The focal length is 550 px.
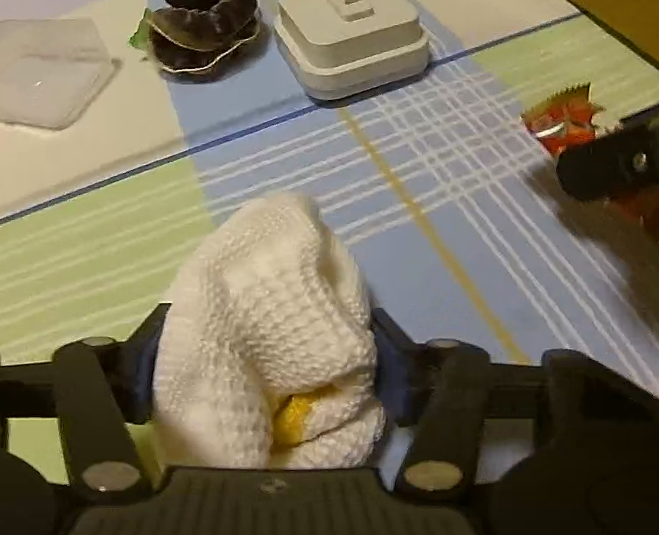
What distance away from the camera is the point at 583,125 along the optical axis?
6.68 inches

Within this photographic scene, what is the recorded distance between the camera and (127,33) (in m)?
0.29

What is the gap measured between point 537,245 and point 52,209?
0.20 m

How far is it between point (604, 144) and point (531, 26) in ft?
0.53

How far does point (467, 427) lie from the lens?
79mm

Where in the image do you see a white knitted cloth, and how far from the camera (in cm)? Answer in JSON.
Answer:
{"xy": [266, 307], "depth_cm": 11.9}

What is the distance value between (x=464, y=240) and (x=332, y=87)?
92mm

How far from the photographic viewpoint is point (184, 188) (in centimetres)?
22.0

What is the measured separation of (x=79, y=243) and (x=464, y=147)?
0.538 ft

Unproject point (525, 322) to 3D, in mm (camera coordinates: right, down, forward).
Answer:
(65, 20, 176)

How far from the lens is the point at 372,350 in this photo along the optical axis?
124 mm

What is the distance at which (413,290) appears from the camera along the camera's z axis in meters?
0.19

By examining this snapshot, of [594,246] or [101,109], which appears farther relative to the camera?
[101,109]

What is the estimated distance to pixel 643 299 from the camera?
0.17m

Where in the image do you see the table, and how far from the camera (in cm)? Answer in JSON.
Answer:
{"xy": [66, 189], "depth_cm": 22.5}

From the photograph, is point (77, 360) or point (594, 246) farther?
point (594, 246)

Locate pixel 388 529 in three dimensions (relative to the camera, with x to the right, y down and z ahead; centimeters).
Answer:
(0.7, 3.0, 5.8)

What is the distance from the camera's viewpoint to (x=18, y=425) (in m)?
0.16

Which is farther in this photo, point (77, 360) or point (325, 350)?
point (325, 350)
